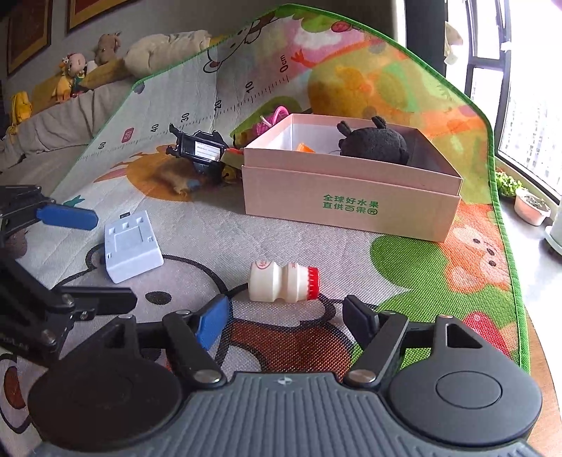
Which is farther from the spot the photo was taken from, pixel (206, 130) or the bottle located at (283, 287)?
I think pixel (206, 130).

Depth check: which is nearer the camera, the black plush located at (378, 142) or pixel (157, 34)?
The black plush located at (378, 142), by the look of it.

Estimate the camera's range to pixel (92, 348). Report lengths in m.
That's 0.058 meters.

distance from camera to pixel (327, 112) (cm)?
Pixel (327, 112) sits about 44.6 centimeters away.

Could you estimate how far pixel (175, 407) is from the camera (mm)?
43 millimeters or so.

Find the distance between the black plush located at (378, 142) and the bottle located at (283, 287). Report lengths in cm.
I'd say 21.4 centimeters.

